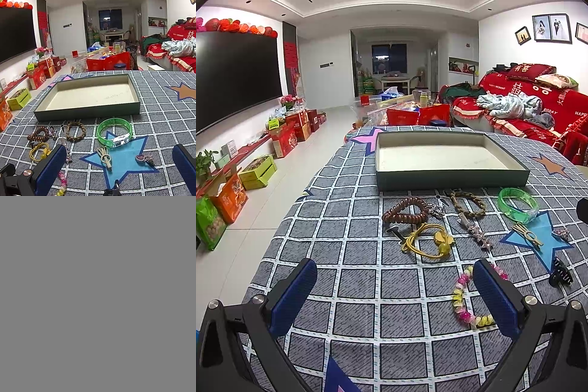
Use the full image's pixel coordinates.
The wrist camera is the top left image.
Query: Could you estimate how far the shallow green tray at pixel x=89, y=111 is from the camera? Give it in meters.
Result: roughly 0.302 meters
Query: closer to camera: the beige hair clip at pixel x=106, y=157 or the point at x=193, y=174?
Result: the point at x=193, y=174
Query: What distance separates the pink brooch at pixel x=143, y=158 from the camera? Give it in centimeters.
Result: roughly 18.2 centimeters
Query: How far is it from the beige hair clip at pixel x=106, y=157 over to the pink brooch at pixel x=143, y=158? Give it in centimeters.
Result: roughly 6.6 centimeters
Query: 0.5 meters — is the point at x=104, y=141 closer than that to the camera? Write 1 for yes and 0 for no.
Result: 1
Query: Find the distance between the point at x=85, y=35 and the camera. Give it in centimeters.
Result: roughly 452.1 centimeters
